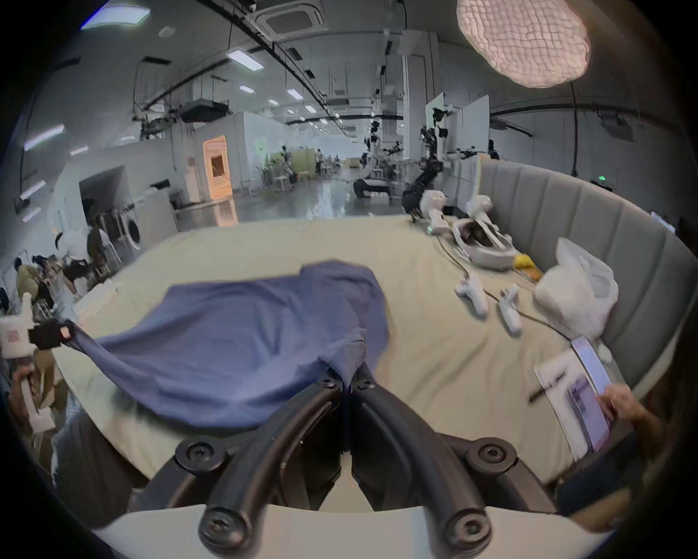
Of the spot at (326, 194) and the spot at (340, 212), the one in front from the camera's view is the spot at (340, 212).
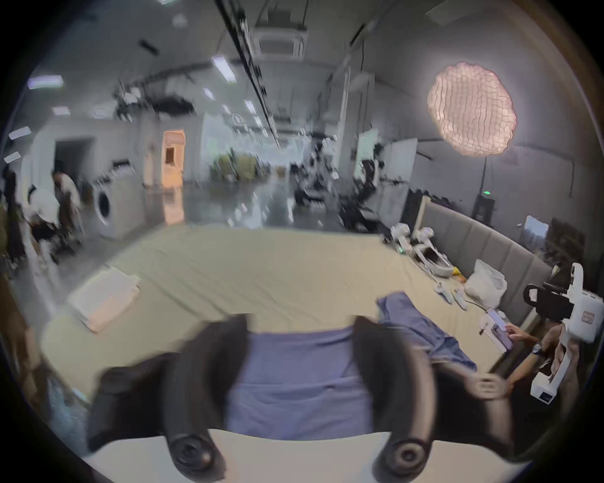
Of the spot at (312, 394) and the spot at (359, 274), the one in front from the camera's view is the spot at (312, 394).
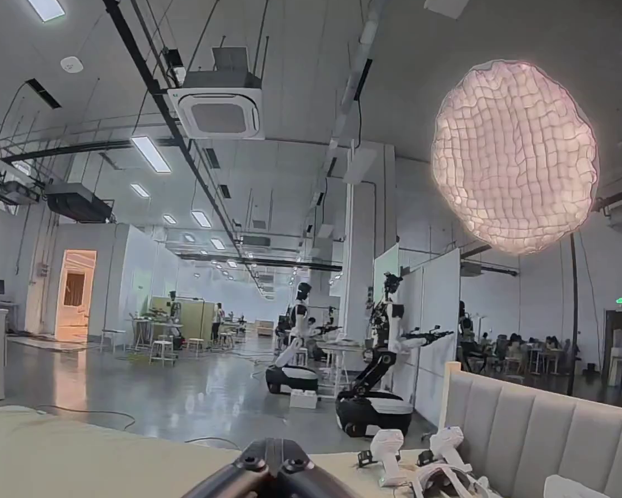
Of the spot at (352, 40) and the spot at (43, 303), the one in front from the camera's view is the spot at (352, 40).
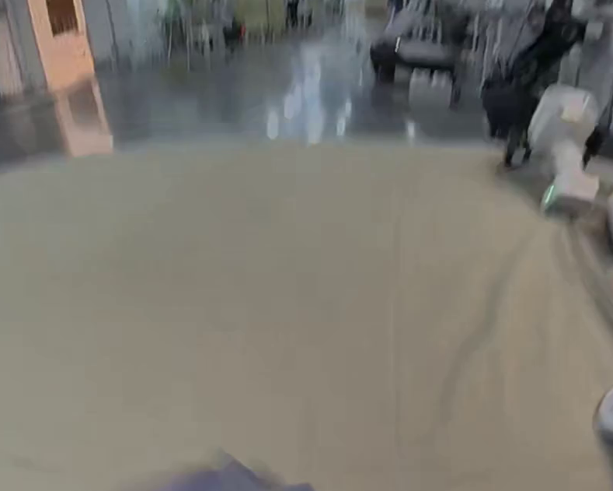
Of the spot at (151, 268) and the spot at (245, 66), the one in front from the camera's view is the spot at (151, 268).
